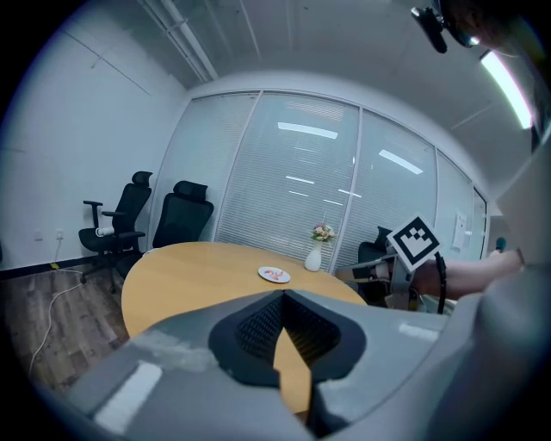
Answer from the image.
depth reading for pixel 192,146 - 114.0 cm
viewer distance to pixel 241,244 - 108.2 cm
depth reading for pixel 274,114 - 102.1 cm
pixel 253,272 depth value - 55.4 cm
